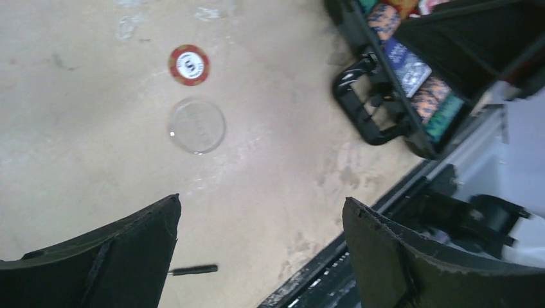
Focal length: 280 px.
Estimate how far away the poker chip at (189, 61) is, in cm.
28.0
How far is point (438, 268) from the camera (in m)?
0.062
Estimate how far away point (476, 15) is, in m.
0.173
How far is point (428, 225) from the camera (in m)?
0.497
